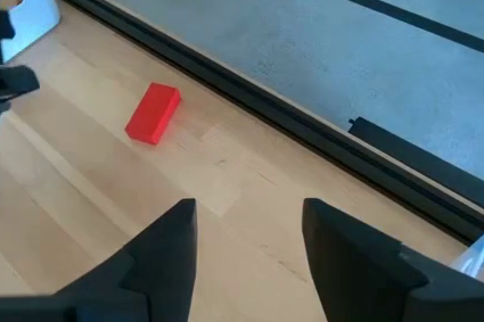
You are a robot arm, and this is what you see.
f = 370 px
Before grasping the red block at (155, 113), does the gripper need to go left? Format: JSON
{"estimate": true}

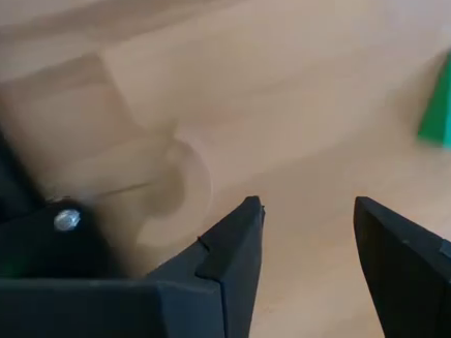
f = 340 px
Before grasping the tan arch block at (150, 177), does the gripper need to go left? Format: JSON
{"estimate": true}

